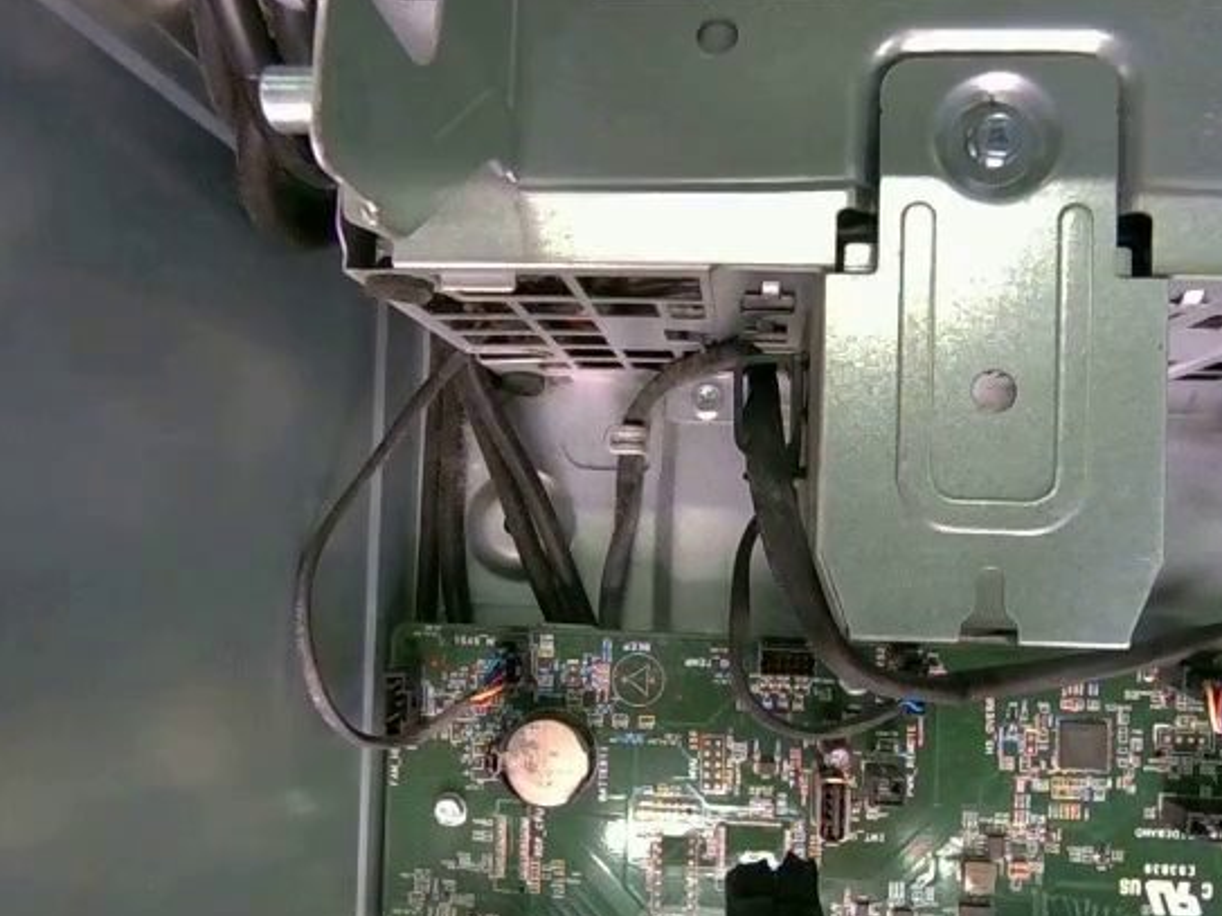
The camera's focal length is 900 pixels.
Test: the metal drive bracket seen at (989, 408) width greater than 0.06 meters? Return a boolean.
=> False
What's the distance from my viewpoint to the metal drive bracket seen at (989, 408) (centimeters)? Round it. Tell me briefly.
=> In camera coordinates, the metal drive bracket seen at (989, 408) has a depth of 13 centimeters.
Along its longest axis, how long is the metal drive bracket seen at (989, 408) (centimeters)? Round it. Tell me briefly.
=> Measured along its longest side, the metal drive bracket seen at (989, 408) is about 8 centimeters.
